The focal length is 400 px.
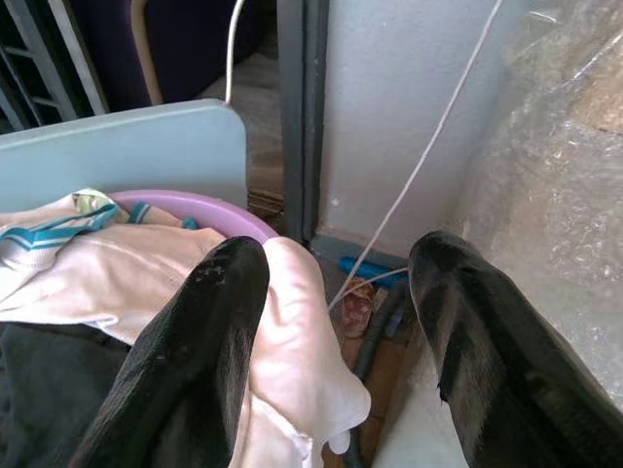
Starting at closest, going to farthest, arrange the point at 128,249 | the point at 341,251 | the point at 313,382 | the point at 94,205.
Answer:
1. the point at 313,382
2. the point at 128,249
3. the point at 94,205
4. the point at 341,251

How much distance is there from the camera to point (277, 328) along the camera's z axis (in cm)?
28.6

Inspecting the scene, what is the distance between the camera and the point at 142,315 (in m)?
0.275

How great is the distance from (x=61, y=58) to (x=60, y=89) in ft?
0.290

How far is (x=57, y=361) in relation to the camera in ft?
0.812

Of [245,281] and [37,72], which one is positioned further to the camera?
[37,72]

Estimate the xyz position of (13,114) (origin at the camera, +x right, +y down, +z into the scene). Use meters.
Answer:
(-0.834, -0.324, 1.087)

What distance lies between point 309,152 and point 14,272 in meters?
0.656

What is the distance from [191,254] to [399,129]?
0.604 m

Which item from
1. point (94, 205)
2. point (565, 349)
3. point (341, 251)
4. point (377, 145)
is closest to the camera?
point (565, 349)

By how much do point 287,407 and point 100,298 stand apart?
0.485 ft

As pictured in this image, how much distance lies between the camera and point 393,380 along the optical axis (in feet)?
2.932

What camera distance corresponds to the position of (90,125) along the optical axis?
0.382 metres

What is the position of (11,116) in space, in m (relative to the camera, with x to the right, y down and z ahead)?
(-0.842, -0.319, 1.091)

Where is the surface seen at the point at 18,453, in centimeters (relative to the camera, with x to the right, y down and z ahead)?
(-16.5, 12.5, 22.1)

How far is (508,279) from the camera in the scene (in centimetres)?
7.5

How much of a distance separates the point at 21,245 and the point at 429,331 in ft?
1.031

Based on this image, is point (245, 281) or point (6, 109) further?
point (6, 109)

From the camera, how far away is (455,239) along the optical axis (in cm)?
9.7

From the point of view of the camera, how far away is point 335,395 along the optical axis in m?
0.256

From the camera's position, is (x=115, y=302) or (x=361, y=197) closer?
(x=115, y=302)

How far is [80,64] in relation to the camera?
1.054 m

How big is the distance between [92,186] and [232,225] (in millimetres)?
152
